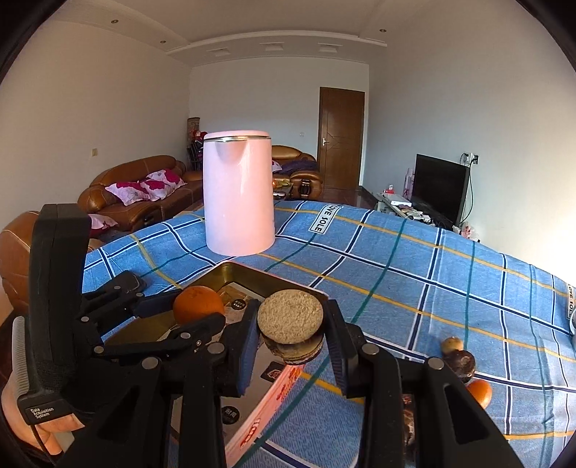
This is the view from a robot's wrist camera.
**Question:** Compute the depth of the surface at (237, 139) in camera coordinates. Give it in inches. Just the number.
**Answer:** 12.6

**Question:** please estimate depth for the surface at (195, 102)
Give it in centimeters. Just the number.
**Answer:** 371.9

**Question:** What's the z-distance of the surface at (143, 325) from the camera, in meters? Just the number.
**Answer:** 0.181

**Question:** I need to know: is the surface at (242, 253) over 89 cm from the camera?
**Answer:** no

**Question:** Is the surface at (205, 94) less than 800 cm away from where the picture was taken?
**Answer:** yes

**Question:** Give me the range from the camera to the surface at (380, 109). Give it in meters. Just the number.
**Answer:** 3.082

